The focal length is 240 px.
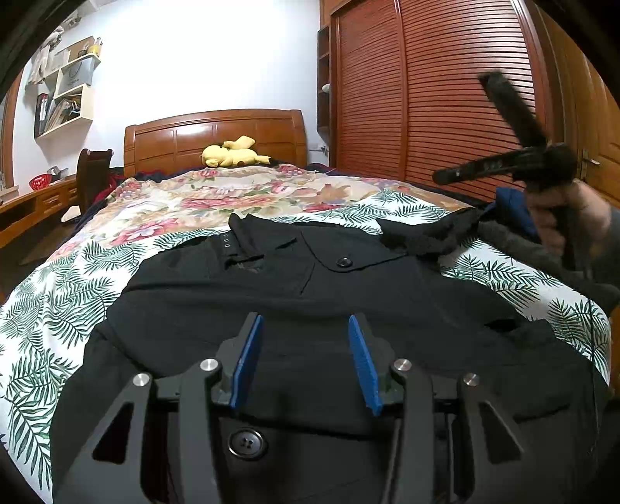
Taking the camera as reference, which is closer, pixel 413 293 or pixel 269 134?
pixel 413 293

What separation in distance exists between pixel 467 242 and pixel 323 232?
31.2 centimetres

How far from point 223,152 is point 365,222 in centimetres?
128.9

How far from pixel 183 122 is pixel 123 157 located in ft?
1.854

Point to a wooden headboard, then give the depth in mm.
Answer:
[215,136], 1516 mm

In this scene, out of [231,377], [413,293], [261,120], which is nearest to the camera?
[231,377]

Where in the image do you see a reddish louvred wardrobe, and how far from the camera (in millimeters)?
[446,97], 703 millimeters

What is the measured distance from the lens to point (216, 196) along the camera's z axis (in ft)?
3.084

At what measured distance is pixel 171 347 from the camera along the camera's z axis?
0.176m

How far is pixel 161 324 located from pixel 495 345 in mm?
329

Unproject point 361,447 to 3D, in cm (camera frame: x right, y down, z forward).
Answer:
(3.2, 11.4, 10.8)

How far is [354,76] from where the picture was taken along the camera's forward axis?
4.019 ft

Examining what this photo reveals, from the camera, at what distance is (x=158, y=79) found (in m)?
1.186

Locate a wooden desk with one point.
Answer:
[35, 209]

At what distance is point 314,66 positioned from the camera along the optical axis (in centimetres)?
164.1

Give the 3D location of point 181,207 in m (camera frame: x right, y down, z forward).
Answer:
(-0.465, -0.188, 0.780)

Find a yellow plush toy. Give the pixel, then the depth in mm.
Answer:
(233,153), 1463 mm

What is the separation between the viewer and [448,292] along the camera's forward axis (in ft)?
0.845

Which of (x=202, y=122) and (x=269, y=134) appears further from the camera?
(x=269, y=134)

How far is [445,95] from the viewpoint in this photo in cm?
70.2

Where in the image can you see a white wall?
(202, 58)

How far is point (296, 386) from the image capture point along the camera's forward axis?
15.6 cm
